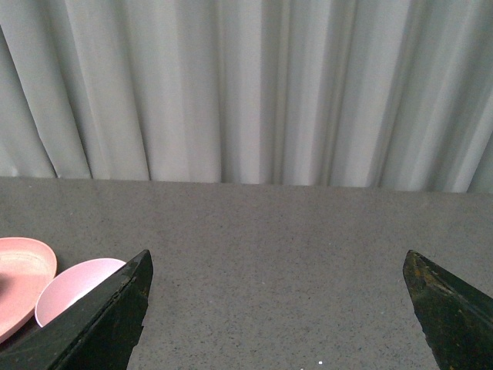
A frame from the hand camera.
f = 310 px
What's the forward offset of the bowl @ column 78, row 280 from the fingertips along the tool axis? about 23.6 centimeters
Estimate the vertical offset, in the gripper's frame, from the end-effector axis to the bowl @ column 78, row 280. 26.5 centimeters down
Determine the left-right offset of the bowl @ column 78, row 280 from the fingertips. 25.2 centimeters to the left
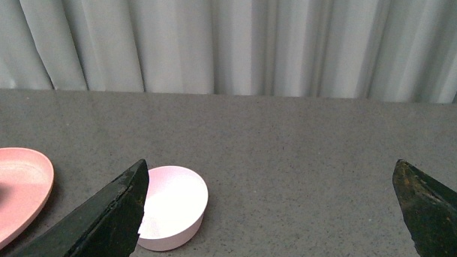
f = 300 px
What's the forward offset of the bowl @ column 177, row 193 from the fingertips along the tool axis? about 24.9 centimeters
Estimate the vertical offset, in the gripper's frame, from the end-effector axis to the bowl @ column 177, row 193. 28.5 centimeters down
Determine the left-right offset of the bowl @ column 177, row 193 from the fingertips. 10.6 centimeters to the left
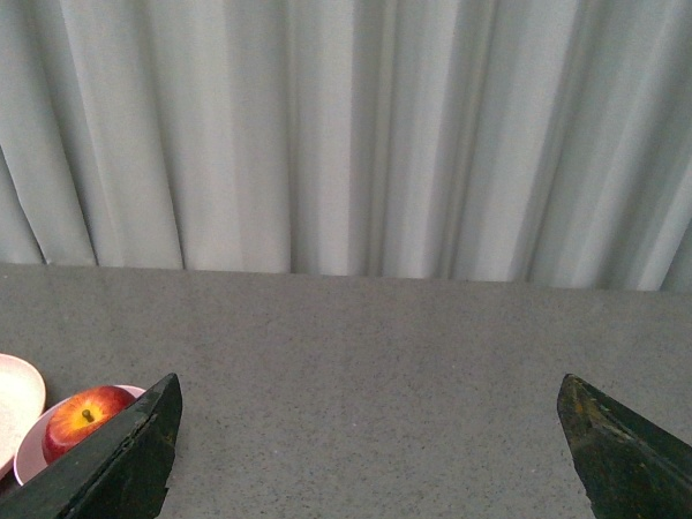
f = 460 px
What's the forward offset of the apple from the fingertips along the tool axis? about 19.7 centimeters
Estimate the vertical offset, in the gripper's frame, from the end-effector axis to the apple. 21.3 centimeters down
Determine the left-right offset of the apple from the fingertips. 20.6 centimeters to the left
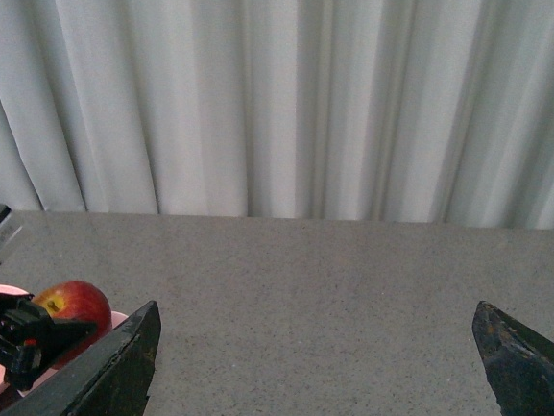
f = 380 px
What's the forward offset of the apple from the fingertips along the tool axis? about 21.5 centimeters
Determine the left-right offset of the apple from the fingertips. 20.7 centimeters to the left
